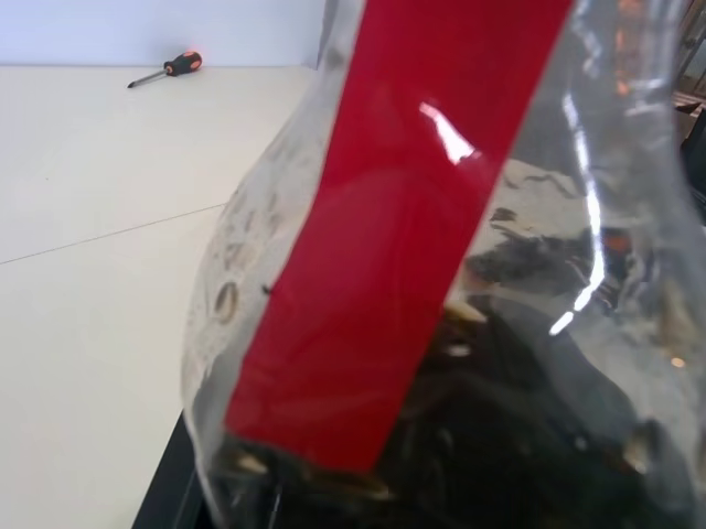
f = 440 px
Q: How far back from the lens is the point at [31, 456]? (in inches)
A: Approximately 7.1 in.
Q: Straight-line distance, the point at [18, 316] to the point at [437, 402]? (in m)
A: Approximately 0.254 m.
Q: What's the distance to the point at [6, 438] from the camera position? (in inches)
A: Approximately 7.2 in.
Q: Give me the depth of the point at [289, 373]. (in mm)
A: Approximately 94 mm.
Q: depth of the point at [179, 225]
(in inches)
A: Approximately 13.4 in.
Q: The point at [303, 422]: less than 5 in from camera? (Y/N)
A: Y.
